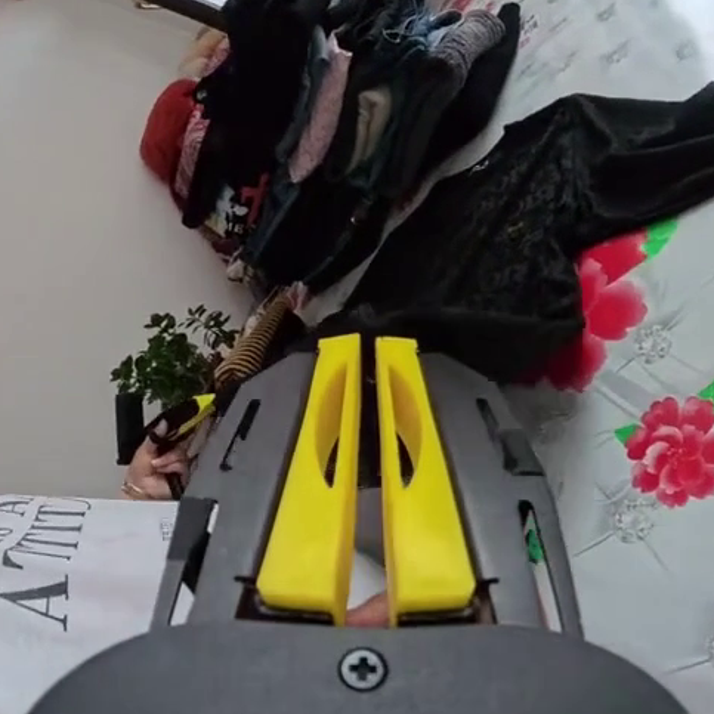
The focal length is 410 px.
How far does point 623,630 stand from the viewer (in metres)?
0.230

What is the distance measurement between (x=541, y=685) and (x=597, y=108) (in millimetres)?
613

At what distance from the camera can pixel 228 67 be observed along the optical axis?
670 millimetres

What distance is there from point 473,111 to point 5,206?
1928 millimetres

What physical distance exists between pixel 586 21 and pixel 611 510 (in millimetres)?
761

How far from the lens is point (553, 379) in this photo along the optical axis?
0.390 metres

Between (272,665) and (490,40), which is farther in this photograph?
(490,40)

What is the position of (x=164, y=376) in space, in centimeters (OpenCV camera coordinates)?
(-64.1, 6.7, 129.4)

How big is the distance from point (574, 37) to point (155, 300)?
1.749 meters

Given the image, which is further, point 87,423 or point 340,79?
point 87,423

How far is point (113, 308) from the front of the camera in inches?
62.97

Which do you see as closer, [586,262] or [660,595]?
[660,595]

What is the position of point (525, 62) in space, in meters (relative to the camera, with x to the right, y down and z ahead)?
(0.332, -0.566, 0.645)

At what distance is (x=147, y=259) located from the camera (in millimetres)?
1688

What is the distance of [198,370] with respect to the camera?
4.360ft

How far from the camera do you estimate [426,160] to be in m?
0.814

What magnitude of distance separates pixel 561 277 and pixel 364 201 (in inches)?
23.93

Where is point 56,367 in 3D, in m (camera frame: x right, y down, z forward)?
(-1.257, 0.051, 1.467)

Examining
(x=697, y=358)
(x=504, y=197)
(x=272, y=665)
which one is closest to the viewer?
(x=272, y=665)

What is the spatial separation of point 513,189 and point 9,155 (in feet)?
6.979

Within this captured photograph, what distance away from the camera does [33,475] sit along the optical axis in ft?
4.544

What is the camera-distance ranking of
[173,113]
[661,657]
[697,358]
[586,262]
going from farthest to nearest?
1. [173,113]
2. [586,262]
3. [697,358]
4. [661,657]

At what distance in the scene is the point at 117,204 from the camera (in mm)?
1633
